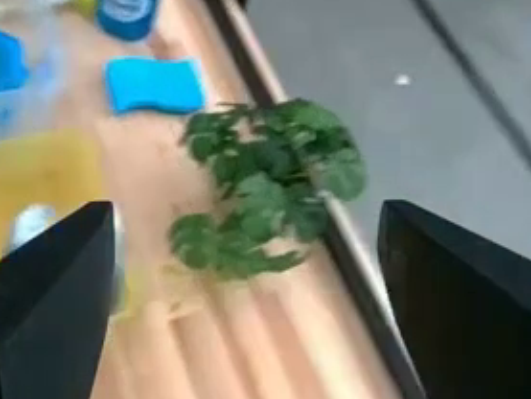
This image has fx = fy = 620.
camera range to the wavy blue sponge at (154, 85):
702 millimetres
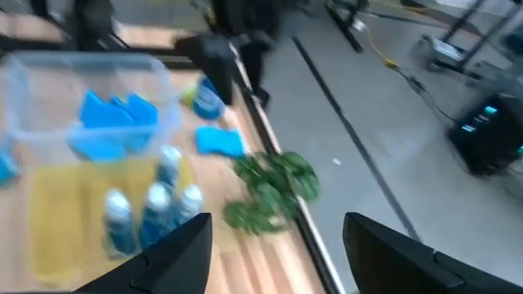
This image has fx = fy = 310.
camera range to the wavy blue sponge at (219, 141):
711 millimetres
